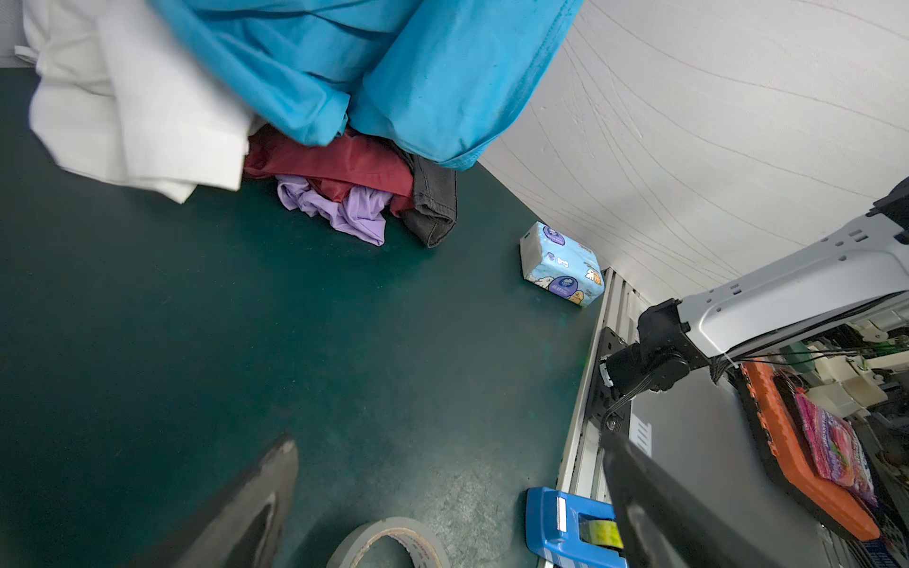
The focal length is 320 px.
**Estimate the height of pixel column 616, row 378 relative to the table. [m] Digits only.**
0.030

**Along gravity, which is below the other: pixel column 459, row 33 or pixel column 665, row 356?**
pixel column 665, row 356

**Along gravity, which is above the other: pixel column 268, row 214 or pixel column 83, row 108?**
pixel column 83, row 108

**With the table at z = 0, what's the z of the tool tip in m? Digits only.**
0.231

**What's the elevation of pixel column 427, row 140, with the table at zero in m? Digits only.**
0.180

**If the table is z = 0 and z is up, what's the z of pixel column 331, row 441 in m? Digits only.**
0.000

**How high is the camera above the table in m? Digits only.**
0.323

